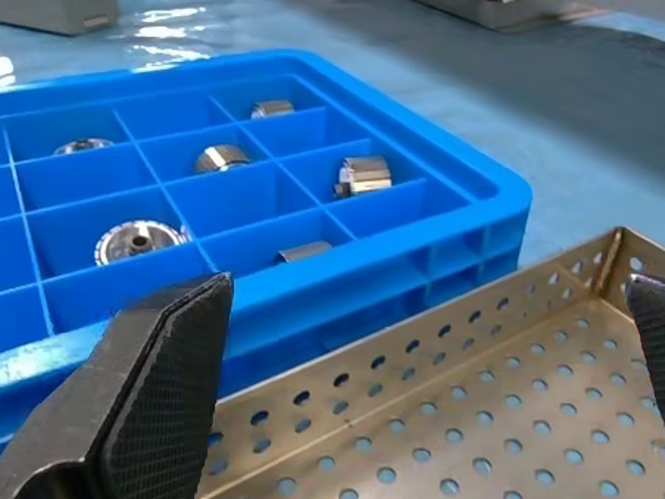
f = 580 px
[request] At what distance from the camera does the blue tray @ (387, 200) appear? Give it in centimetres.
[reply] Estimated at 26.2 centimetres.
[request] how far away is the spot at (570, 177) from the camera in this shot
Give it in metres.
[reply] Close to 0.356 metres.
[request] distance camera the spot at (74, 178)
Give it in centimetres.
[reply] Maybe 28.0 centimetres.
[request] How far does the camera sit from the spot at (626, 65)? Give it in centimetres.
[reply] It's 54.1 centimetres away.
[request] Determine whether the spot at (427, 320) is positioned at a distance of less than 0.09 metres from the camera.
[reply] no
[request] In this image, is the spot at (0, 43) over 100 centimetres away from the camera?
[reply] no
